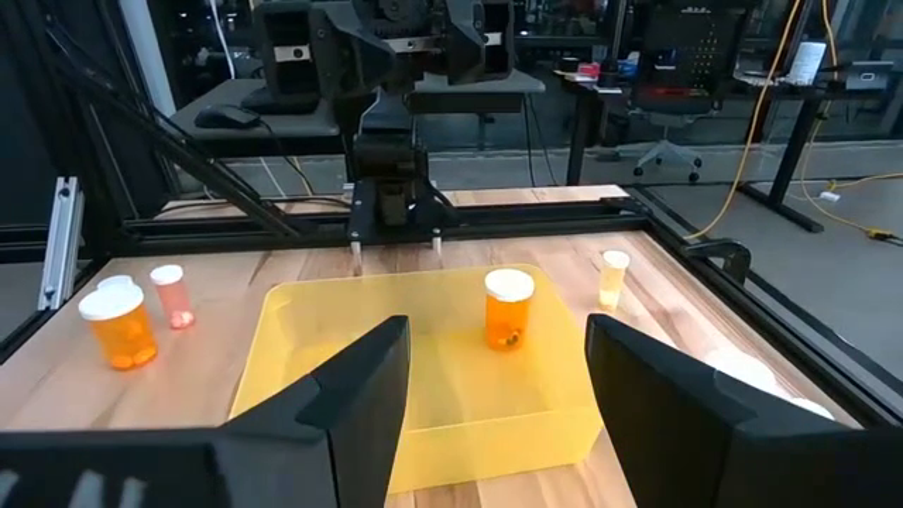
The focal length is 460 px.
Q1. How far left or right of the fingertips is the white cap located at <510, 282>?
A1. 3.3 centimeters right.

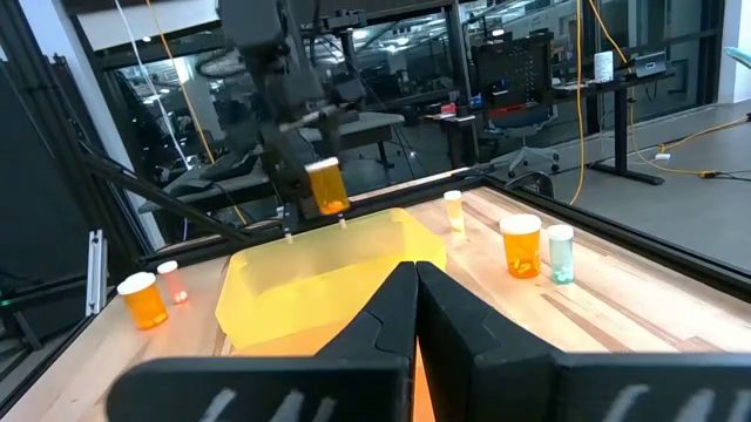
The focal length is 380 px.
Q2. How far left or right of the fingertips is the yellow bin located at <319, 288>?
A2. 7.7 centimeters left.

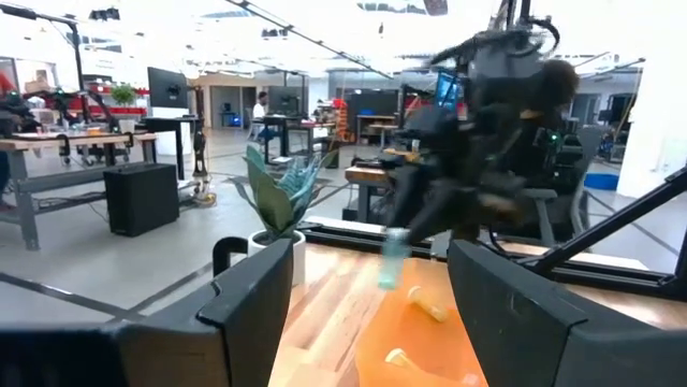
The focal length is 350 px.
Q3. How far left or right of the fingertips is the orange bin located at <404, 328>?
A3. 7.2 centimeters right.

